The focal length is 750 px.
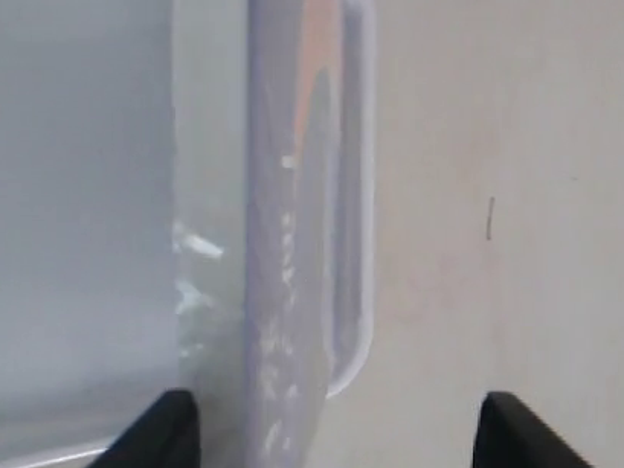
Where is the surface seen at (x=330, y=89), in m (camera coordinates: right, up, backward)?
(0.008, 0.061, -0.320)

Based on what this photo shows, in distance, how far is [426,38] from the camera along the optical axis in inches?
13.67

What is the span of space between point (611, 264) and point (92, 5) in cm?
31.1

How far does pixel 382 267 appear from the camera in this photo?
0.35 m

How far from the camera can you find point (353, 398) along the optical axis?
350 mm

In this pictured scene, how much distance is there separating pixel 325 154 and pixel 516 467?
9.26 inches

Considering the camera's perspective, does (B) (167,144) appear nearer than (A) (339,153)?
Yes

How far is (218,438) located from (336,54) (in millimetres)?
231

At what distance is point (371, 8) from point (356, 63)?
0.03 m

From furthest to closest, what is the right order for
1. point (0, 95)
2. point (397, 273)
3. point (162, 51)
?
point (397, 273), point (162, 51), point (0, 95)

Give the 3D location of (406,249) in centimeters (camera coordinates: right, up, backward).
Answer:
(4.5, -0.7, -35.5)

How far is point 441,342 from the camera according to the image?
1.221 feet

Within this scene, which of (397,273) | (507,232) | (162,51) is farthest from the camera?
(507,232)

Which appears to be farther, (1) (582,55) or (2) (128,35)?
(1) (582,55)

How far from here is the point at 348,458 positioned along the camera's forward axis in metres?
0.35

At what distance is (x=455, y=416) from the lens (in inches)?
15.05

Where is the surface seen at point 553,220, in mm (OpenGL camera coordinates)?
(130, 7, -401)

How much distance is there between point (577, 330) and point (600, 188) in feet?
0.27

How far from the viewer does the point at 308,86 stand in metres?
0.31

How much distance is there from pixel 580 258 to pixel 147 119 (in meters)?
0.25

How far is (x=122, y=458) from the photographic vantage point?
0.09 meters

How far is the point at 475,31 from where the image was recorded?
0.36 meters

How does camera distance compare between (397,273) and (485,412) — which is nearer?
(485,412)
